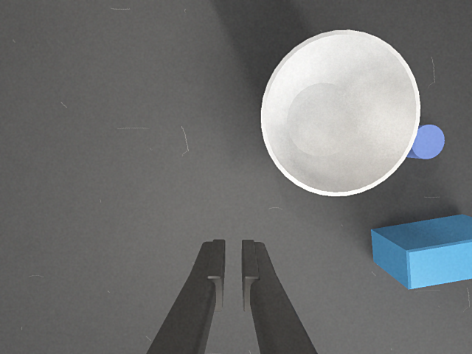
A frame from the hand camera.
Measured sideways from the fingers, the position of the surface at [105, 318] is 123 millimeters left.
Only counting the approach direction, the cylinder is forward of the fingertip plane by 106 millimeters.
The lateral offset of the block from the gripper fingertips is 148 millimeters right.
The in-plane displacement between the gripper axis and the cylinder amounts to 164 millimeters right and 43 millimeters up.
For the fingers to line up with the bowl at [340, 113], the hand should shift 94 millimeters right.
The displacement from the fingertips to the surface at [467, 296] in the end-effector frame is 237 millimeters right, 113 millimeters down and 114 millimeters forward.
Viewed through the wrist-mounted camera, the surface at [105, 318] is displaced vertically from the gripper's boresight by 123 millimeters down.
